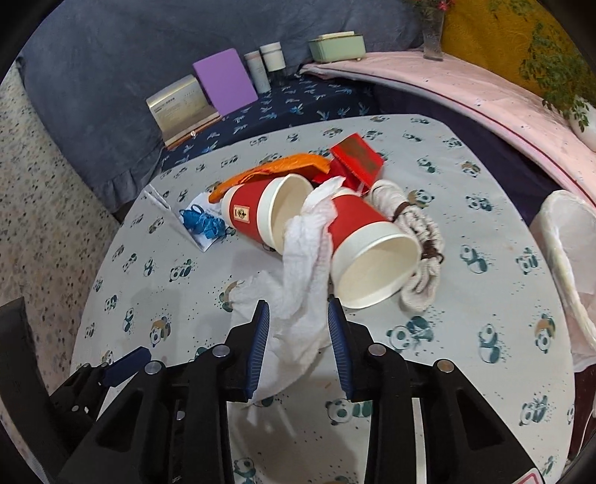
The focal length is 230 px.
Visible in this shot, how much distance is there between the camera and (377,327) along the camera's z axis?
0.539ft

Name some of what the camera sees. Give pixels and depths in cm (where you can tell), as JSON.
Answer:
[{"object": "coiled rope", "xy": [421, 253]}, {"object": "blue ribbon scrap", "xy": [203, 223], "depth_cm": 25.2}, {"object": "crumpled white paper towel", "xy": [301, 268], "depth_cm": 15.4}, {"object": "red packet", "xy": [357, 156], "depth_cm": 22.2}, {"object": "white lined bin", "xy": [574, 253]}, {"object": "orange wrapper", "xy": [275, 167], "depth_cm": 22.4}]

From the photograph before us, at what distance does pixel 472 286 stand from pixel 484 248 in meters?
0.046

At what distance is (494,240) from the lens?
0.172 metres

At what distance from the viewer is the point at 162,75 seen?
0.548 metres

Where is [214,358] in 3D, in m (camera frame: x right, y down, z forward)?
(-0.030, 0.038, 0.071)

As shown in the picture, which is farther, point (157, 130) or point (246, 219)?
point (157, 130)

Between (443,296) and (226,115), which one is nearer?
(443,296)

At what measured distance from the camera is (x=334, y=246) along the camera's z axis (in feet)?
0.491

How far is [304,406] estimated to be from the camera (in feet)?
0.464

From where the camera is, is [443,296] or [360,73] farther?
[360,73]

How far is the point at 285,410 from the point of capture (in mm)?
142

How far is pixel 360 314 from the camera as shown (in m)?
0.174

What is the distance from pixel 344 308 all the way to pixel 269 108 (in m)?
0.656

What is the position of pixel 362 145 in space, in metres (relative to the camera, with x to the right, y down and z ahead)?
(0.074, -0.124, 0.246)

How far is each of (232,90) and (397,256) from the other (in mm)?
803

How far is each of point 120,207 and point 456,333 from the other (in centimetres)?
104.8

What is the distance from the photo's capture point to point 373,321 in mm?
168
